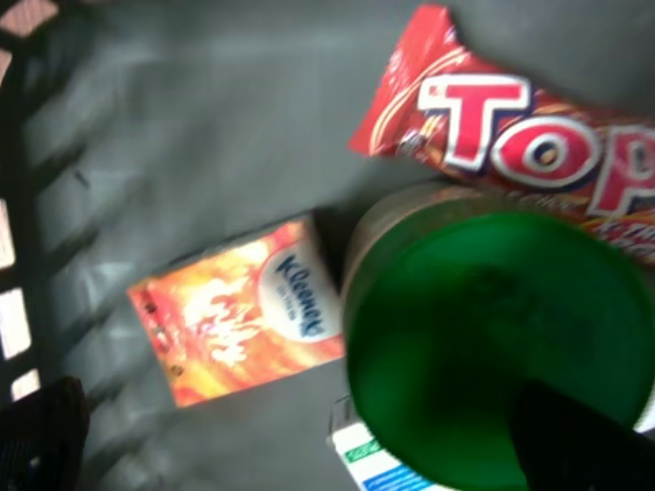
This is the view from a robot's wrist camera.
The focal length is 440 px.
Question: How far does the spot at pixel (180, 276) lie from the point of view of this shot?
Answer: Around 6.0 in.

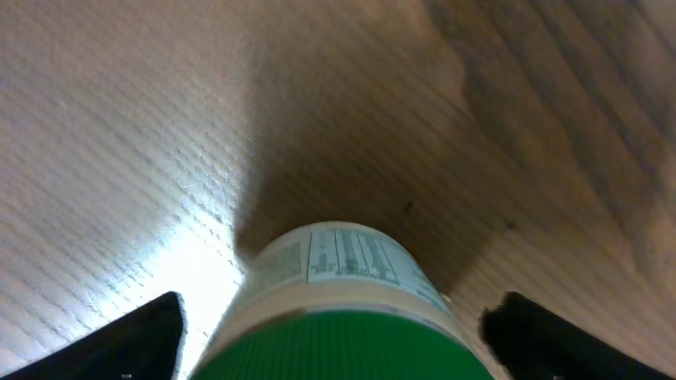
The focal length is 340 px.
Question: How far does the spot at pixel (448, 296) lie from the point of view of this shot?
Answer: Around 5.2 in.

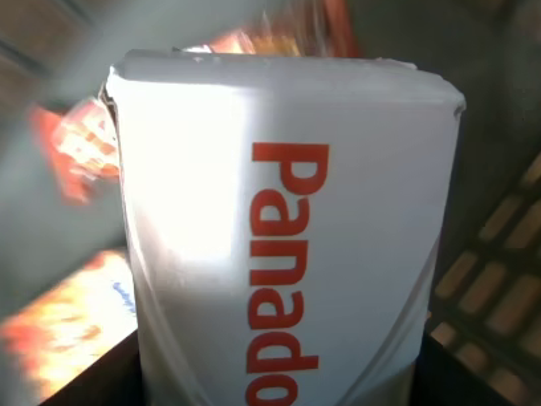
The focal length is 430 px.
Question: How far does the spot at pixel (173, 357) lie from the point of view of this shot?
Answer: Around 2.8 in.

